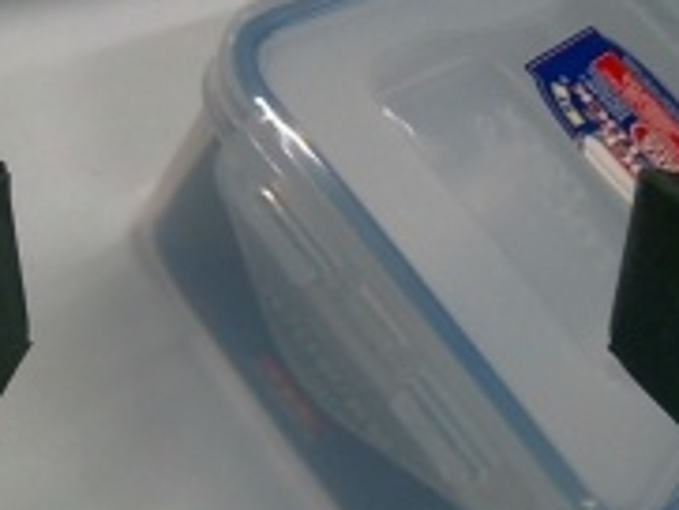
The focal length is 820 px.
box pixel: (485,215)
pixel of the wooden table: Not in the image
